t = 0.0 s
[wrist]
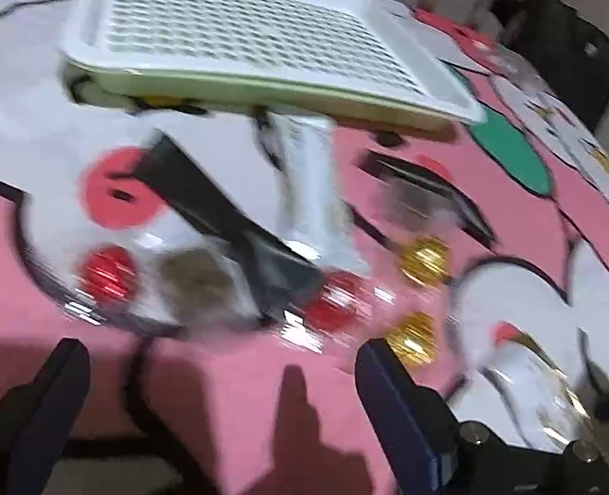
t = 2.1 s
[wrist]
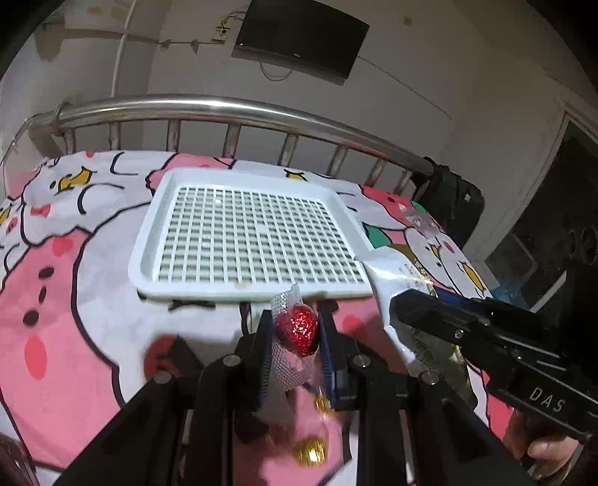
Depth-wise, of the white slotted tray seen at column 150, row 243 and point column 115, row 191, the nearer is the white slotted tray seen at column 150, row 243.
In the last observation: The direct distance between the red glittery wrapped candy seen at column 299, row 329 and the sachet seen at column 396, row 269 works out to 6.1 cm.
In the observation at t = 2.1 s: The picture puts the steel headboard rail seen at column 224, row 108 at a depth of 38.2 cm.
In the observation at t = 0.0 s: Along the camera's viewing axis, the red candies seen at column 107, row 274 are 13.9 cm out.
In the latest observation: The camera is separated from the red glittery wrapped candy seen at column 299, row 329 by 10.6 cm.
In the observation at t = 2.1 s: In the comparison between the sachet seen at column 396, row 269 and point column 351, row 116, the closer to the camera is the sachet seen at column 396, row 269.
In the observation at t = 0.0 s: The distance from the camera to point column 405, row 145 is 30.6 cm.
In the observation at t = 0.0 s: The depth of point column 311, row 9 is 40.7 cm.
